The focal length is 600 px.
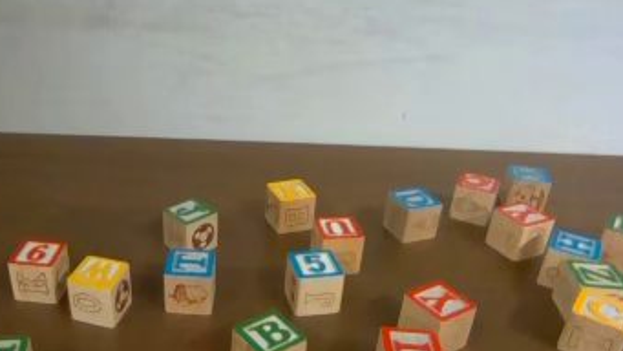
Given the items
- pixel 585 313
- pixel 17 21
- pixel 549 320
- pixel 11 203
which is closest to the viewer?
pixel 585 313

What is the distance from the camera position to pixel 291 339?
0.317 metres

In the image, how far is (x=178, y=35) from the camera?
1.880 ft

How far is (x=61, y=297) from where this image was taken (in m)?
0.370

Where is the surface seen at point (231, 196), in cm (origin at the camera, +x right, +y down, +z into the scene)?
(-7.2, 1.9, 51.9)

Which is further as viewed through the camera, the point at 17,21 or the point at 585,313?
the point at 17,21

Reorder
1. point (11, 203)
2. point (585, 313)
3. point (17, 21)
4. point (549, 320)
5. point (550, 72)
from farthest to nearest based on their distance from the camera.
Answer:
point (550, 72), point (17, 21), point (11, 203), point (549, 320), point (585, 313)

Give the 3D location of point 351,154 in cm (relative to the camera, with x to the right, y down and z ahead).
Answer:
(3.8, -2.0, 62.1)

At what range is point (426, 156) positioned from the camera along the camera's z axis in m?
0.631

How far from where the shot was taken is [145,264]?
0.415 meters

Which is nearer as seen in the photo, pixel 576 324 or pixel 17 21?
pixel 576 324

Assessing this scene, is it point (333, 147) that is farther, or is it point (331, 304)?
point (333, 147)

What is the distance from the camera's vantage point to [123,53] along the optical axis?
0.577 metres

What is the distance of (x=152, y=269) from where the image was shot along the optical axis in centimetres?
41.1

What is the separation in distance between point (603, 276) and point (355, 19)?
0.310m

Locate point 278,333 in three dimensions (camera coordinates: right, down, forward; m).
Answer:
(-0.018, 0.086, 0.319)

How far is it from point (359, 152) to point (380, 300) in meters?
0.245

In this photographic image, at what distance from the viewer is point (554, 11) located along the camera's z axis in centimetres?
59.6

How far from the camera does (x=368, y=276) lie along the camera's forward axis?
1.410 ft

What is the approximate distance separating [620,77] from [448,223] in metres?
0.254

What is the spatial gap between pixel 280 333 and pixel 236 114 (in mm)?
337

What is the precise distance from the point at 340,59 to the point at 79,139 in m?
0.281

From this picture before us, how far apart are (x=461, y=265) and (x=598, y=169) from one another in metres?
0.256
